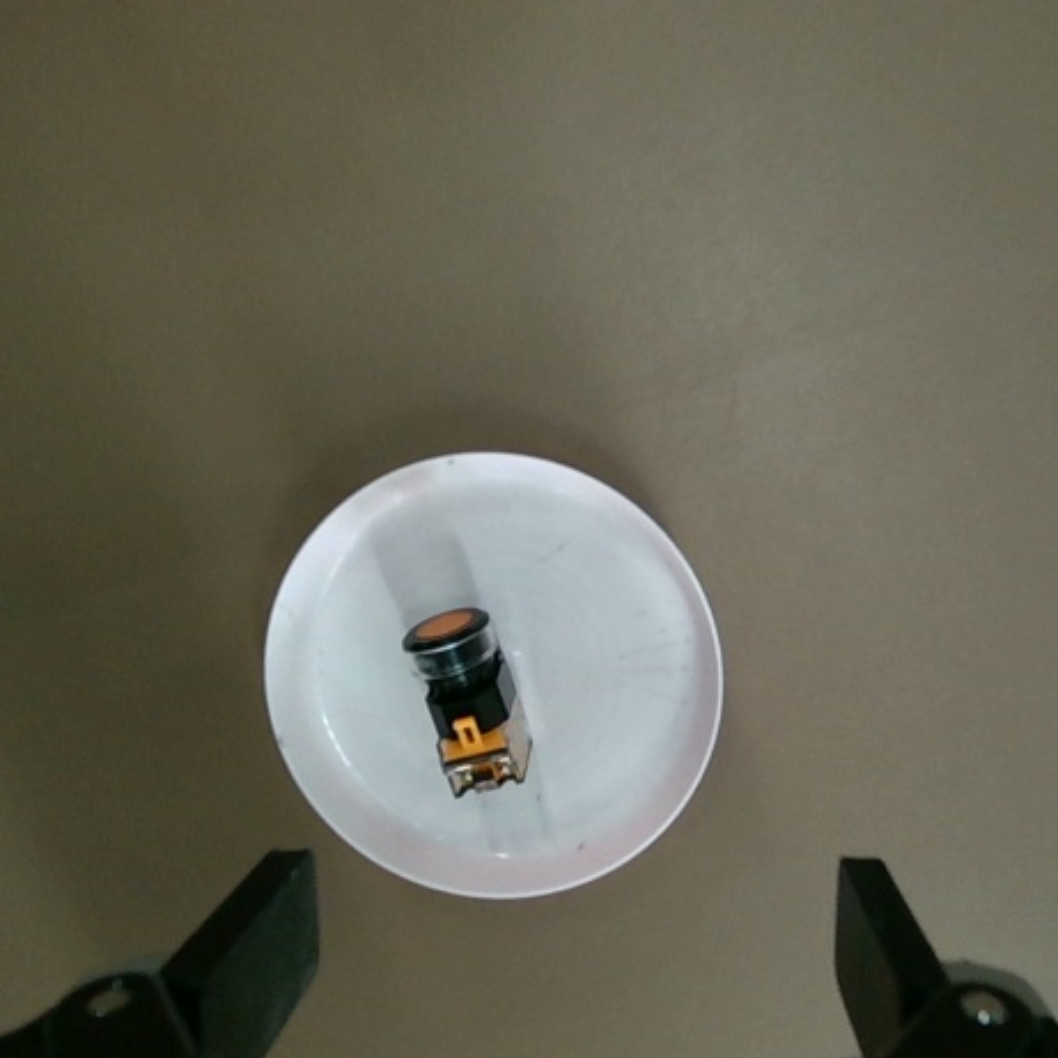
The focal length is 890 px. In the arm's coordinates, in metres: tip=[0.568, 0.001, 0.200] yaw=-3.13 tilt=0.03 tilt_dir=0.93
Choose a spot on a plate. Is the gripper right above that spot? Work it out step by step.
Plate: pixel (595, 602)
Spot straight below the gripper: (622, 628)
Gap right in the image ≈ -0.011 m
Gap up in the image ≈ 0.011 m
Image right, in the arm's axes = (cos(yaw), sin(yaw)) = (cos(-3.13), sin(-3.13)) = (-1.000, -0.012)
Image up, in the arm's axes = (-sin(yaw), cos(yaw)) = (0.012, -1.000)
Move = gap right * image right + gap up * image up = -0.011 * (-1.000, -0.012) + 0.011 * (0.012, -1.000) = (0.011, -0.011) m
New position = tip + move = (0.568, 0.001) + (0.011, -0.011) = (0.579, -0.010) m
Length of the move = sqrt(0.011^2 + (-0.011)^2) = 0.016 m
Lined up (within 0.02 m)? 0.016 < 0.02, so yes
